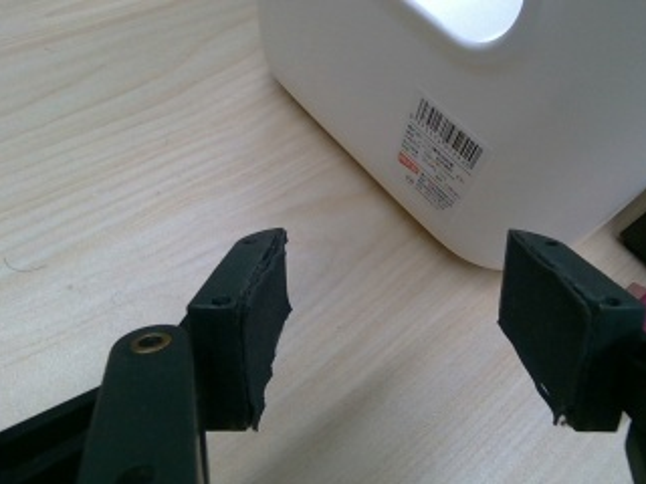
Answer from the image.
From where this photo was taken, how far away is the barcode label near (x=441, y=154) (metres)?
Roughly 0.134 metres

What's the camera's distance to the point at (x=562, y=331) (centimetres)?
Roughly 7.5 centimetres

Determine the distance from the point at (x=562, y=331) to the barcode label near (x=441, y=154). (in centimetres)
Roughly 7.4 centimetres

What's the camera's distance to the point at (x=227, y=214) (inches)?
Roughly 7.0 inches

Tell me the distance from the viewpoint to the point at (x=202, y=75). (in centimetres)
Roughly 21.6 centimetres

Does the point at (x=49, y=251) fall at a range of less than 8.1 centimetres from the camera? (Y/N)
N

